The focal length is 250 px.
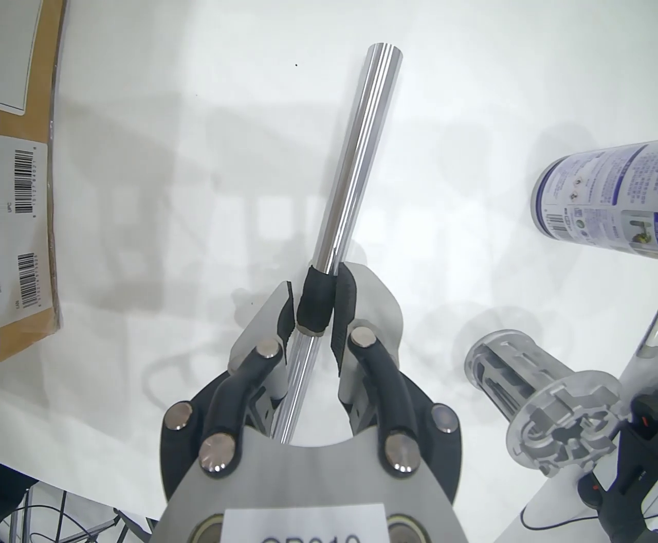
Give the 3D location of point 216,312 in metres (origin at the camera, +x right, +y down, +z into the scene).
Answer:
(-0.063, 0.024, 0.155)

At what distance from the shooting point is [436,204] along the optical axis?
0.130 metres

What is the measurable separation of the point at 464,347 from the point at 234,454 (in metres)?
0.145

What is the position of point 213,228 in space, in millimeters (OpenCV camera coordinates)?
(-59, -25, 141)

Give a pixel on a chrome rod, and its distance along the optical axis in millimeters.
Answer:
(354,153), 117 millimeters

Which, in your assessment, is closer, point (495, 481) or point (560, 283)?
point (560, 283)

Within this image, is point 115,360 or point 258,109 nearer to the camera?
point 258,109

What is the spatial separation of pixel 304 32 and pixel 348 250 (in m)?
0.110

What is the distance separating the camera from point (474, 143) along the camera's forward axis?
0.120 meters

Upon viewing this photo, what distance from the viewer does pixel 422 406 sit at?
6.9 centimetres

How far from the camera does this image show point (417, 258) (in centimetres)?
13.9

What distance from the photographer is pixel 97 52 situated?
0.381 feet

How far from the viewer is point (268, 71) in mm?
116

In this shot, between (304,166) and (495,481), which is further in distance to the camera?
(495,481)

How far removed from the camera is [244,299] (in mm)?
152

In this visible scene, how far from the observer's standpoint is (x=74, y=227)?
0.144 metres

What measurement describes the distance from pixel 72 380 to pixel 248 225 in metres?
0.180

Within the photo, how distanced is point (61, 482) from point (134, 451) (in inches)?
4.59
